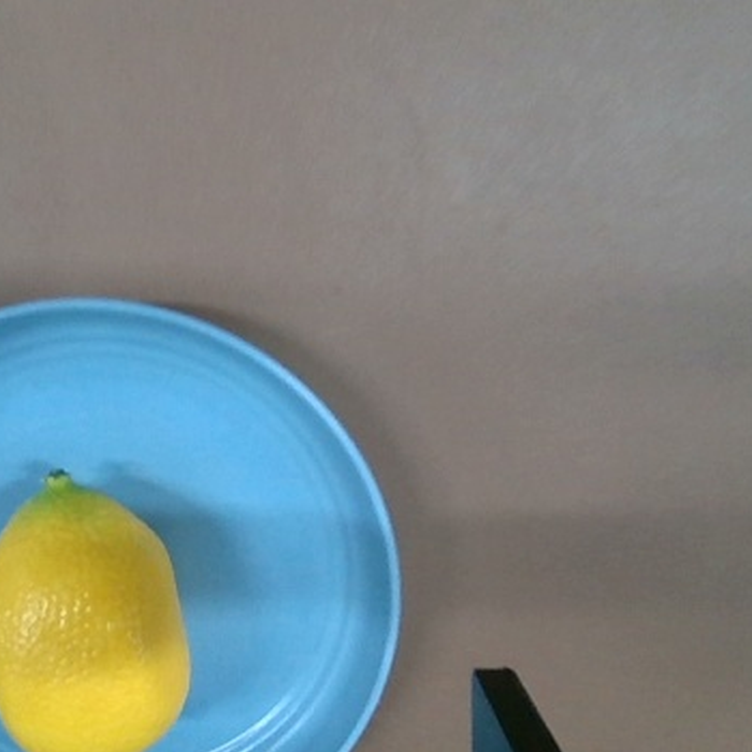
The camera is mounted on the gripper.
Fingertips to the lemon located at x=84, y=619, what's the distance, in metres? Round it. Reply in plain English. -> Distance from the claw tips to the lemon located at x=84, y=619 is estimated at 0.08 metres.
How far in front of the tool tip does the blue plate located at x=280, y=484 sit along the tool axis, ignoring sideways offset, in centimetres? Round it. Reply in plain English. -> The remaining forward travel before the fingers are even with the blue plate located at x=280, y=484 is 11 centimetres.
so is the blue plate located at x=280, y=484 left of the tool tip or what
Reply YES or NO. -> NO
